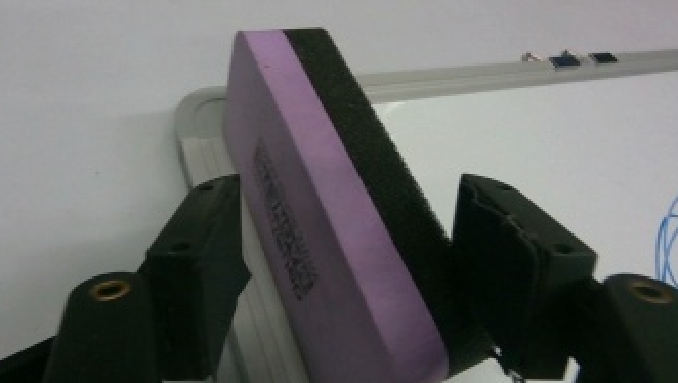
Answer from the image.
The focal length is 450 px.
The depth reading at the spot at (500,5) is 30.5cm.
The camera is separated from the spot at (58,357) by 5.3cm.
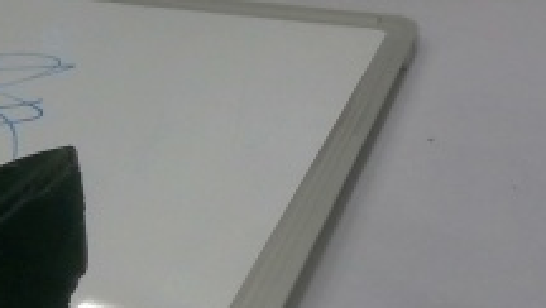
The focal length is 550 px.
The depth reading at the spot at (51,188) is 7.7cm.
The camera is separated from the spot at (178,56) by 31.7cm.
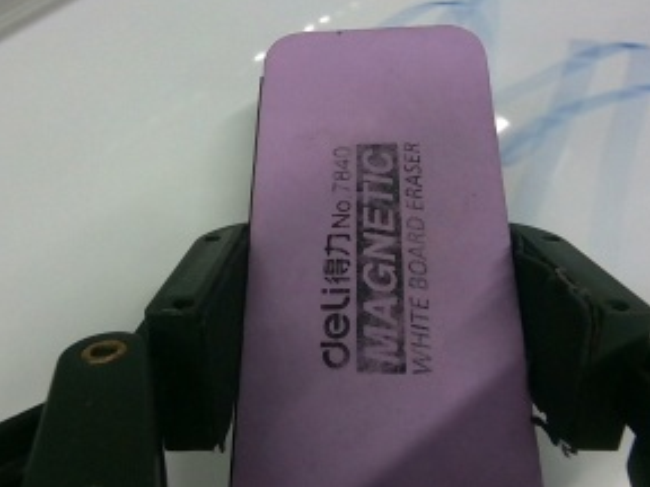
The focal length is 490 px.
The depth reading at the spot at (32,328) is 12.4cm.
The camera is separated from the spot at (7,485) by 6.0cm.
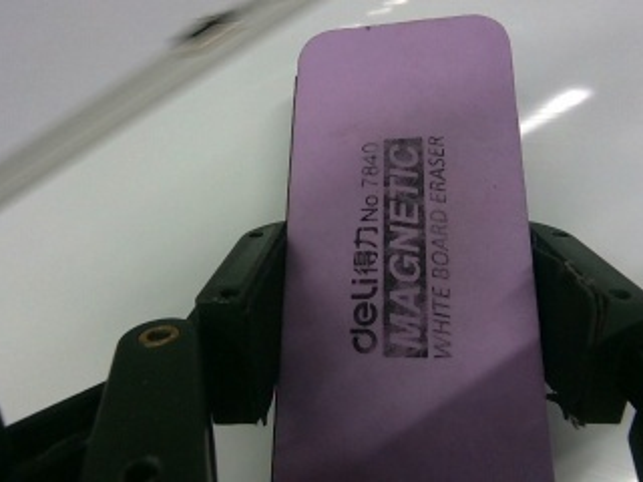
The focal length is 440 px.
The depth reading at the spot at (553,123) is 11.5cm.
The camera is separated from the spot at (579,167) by 11.0cm.
